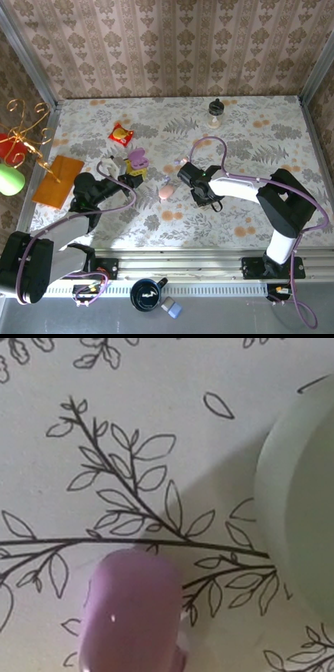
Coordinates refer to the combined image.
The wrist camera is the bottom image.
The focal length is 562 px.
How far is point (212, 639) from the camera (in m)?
0.096
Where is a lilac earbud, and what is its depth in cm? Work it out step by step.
Pixel: (129, 622)
Edge pixels: (80, 624), (181, 624)
Size in the image = 181 − 80 = 101 px
Actual size ≈ 1.5 cm
Distance from the camera = focal length × actual size ÷ size in the image = 562 × 1.5 ÷ 101 = 8.3 cm
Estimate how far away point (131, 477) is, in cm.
8.7
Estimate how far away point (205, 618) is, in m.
0.095
